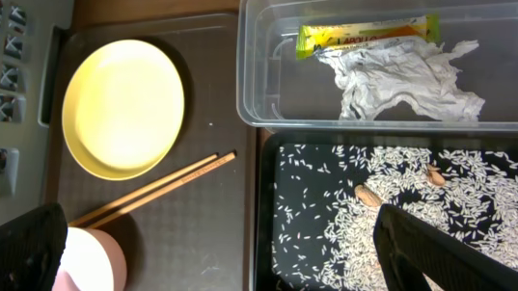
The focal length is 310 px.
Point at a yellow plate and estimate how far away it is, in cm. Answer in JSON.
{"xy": [123, 104], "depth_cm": 42.7}
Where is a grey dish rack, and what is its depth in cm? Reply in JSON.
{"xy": [31, 8], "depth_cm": 42.2}
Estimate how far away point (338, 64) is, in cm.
33.1
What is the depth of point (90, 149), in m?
0.433
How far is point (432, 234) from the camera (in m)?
0.073
